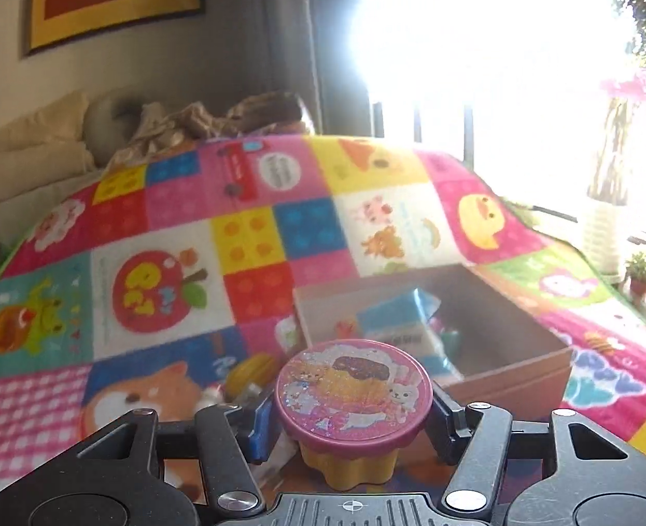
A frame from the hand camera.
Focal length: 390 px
Judging from the image, how far is point (456, 139) from point (129, 470)?
A) 3.214m B) 2.166m
Answer: A
What is the distance between the camera and point (261, 172)?
A) 0.433m B) 0.641m C) 0.293m
Answer: B
Please determine whether point (456, 139) is closer to the camera than point (231, 502).
A) Yes B) No
Answer: B
